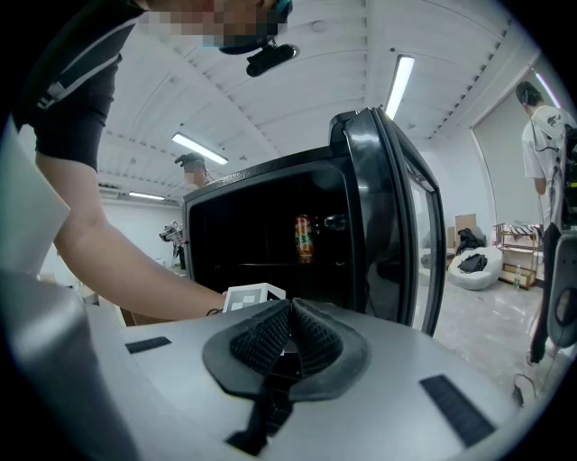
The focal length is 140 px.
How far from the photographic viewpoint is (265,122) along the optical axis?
2.184 meters

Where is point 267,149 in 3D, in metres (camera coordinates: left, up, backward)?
(0.528, 1.812, -2.790)

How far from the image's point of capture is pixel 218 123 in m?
1.966

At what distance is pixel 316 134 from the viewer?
2.654 meters

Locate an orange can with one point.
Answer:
(304, 237)

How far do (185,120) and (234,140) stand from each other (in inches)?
43.07

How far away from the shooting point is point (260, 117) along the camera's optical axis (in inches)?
79.79

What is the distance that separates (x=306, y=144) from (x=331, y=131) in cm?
348.0

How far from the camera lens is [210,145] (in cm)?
250.0

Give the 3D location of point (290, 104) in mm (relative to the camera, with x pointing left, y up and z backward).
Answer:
(0, 2116, -1817)

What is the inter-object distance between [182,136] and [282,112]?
1771 mm

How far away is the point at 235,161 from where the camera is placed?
337.5cm

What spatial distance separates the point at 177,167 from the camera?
2898 millimetres

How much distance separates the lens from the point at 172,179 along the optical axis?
3.431m

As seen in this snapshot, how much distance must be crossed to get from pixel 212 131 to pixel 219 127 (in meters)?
0.206
